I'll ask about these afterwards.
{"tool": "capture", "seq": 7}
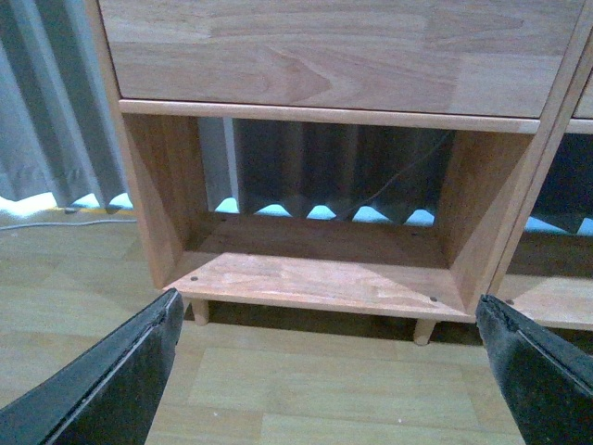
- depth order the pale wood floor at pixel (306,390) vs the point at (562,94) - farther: pale wood floor at pixel (306,390)
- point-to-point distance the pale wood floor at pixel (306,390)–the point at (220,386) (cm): 16.2
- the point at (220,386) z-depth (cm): 69.3
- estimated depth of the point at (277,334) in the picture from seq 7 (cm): 79.1
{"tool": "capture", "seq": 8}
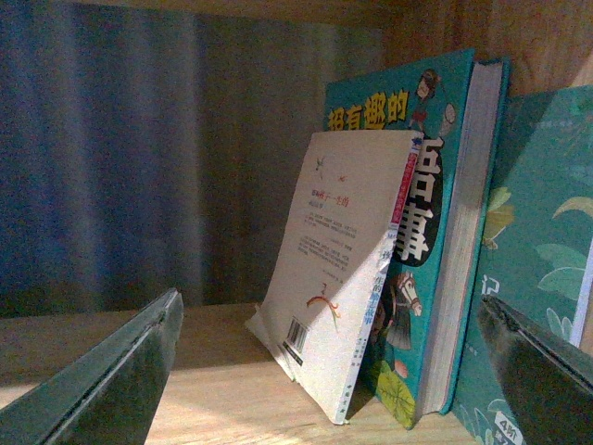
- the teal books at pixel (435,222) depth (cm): 23.5
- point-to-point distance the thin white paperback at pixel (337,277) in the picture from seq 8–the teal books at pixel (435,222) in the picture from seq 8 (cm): 8.6
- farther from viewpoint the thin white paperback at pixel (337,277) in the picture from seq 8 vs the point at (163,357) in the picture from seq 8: thin white paperback at pixel (337,277) in the picture from seq 8
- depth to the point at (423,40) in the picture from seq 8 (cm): 32.2
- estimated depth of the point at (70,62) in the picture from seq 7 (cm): 88.4
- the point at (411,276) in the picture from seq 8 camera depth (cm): 25.6
